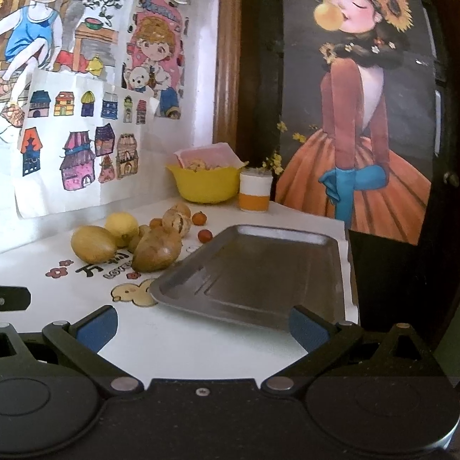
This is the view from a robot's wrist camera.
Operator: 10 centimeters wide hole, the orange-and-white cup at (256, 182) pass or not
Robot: Yes.
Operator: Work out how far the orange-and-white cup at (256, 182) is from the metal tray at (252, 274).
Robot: 33.1 centimeters.
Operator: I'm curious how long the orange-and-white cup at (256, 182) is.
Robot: 10.8 centimeters.
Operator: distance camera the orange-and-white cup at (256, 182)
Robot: 61.3 centimeters.
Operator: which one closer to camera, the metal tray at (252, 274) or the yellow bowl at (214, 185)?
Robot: The metal tray.
